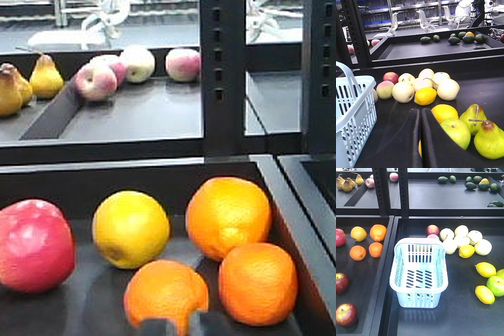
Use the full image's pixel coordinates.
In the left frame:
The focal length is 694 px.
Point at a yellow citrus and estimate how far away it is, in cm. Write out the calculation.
Location: (129, 228)
Edge pixels: (96, 245), (165, 211)
Span in pixels = √((165 − 96)² + (245 − 211)²) = 77 px
Real span ≈ 8.2 cm
Distance from the camera = focal length × real span ÷ span in pixels = 694 × 8.2 ÷ 77 = 73.9 cm
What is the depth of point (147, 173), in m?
0.875
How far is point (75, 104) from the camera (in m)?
1.390
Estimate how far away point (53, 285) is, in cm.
70.0
